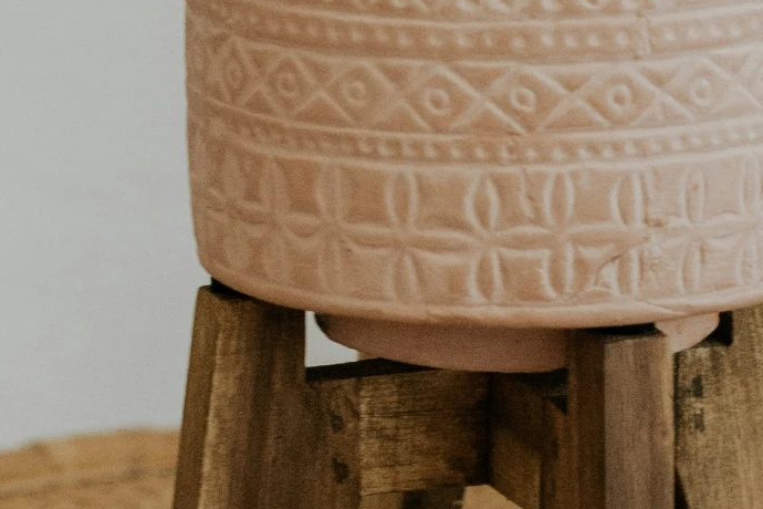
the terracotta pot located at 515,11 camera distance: 852 mm
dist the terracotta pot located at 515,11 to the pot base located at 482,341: 68 mm
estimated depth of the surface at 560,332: 873 mm
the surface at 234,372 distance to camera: 890 mm
